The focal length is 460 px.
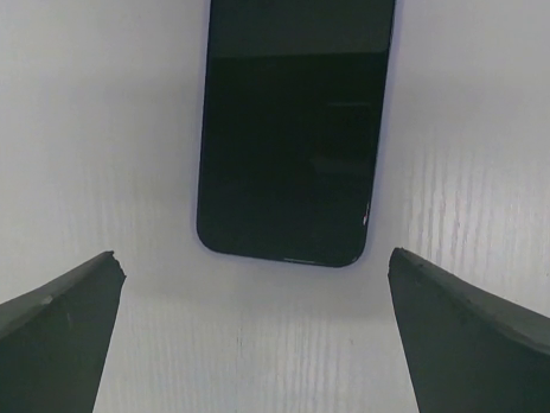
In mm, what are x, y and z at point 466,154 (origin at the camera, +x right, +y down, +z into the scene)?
(76, -21, 186)

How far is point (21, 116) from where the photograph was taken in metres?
0.204

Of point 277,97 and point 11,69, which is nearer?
point 277,97

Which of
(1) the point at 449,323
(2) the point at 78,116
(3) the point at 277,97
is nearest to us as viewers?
(1) the point at 449,323

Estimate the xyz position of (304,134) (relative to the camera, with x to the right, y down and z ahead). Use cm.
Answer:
(1.1, -2.8, 18.3)

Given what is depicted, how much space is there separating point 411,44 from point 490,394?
13.8 centimetres

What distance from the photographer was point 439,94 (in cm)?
18.4

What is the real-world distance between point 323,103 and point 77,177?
0.375 ft

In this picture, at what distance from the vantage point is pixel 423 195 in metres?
0.191

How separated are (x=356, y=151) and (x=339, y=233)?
0.033m

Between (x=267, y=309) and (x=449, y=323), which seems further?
(x=267, y=309)

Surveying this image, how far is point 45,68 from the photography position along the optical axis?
20.0 cm

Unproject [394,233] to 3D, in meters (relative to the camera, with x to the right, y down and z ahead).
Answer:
(0.050, 0.011, 0.195)

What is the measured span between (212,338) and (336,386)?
6.0cm

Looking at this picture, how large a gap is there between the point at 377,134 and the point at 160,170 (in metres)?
0.093

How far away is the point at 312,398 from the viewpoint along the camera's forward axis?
0.212 meters

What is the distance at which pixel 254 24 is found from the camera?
0.178 metres

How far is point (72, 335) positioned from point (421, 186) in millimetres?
141

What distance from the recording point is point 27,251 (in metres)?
0.215

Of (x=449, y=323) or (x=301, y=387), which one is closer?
(x=449, y=323)

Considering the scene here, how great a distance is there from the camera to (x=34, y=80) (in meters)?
0.201

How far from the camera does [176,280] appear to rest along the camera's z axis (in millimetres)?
209

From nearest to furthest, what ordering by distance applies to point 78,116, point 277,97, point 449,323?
point 449,323 < point 277,97 < point 78,116
